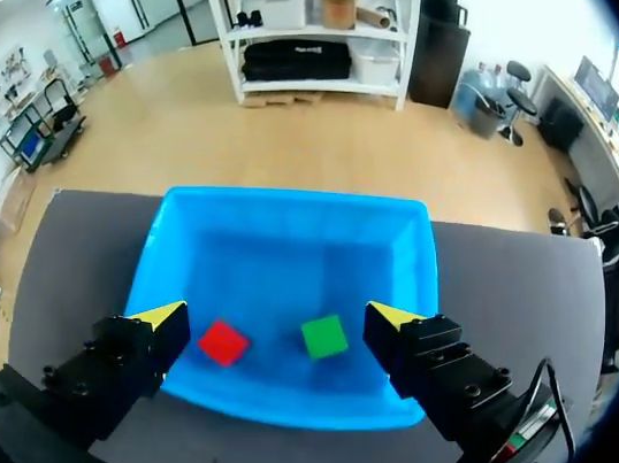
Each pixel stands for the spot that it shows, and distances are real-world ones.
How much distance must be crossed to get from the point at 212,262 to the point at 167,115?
6.027ft

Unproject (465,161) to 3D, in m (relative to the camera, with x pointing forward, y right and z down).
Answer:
(1.211, 0.953, -0.406)

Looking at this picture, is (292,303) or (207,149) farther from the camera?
(207,149)

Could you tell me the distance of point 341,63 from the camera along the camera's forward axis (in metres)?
1.259

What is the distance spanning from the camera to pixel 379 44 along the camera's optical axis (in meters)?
1.228

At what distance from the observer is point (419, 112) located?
55.56 inches

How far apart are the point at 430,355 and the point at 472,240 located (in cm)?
23.4

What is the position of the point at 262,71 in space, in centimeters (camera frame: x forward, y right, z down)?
(129.1, -27.4, -101.9)

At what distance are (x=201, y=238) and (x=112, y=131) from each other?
86.59 inches

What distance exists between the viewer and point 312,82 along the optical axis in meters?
1.341

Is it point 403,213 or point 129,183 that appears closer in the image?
point 403,213

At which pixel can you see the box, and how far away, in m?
(288,218), 0.212 m

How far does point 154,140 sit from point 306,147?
1076 mm

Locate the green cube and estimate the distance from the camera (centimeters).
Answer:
(323, 337), 18.3 centimeters

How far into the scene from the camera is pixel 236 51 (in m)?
1.193

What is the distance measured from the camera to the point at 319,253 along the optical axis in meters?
0.239

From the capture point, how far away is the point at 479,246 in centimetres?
23.8

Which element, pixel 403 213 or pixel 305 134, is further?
pixel 305 134

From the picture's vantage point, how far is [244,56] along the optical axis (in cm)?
123.7

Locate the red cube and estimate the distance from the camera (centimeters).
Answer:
(223,344), 17.4 centimeters
